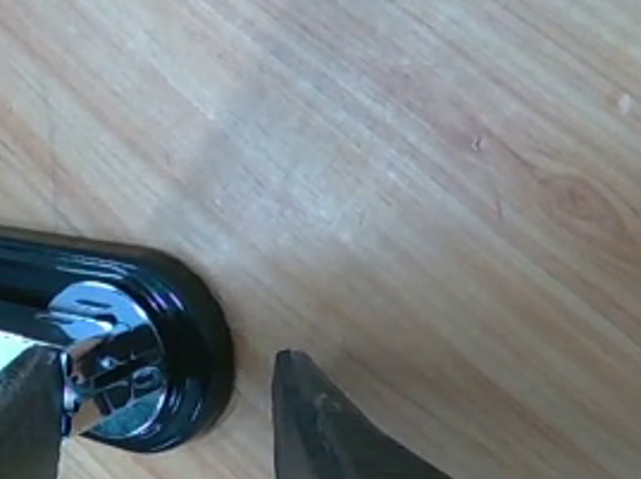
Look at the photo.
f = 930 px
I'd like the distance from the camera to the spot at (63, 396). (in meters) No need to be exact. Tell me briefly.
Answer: That's 0.14 metres.
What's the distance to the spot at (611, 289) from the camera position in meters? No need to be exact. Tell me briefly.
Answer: Around 0.13 metres.
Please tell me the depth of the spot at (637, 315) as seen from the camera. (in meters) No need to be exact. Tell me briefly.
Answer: About 0.13 metres from the camera.
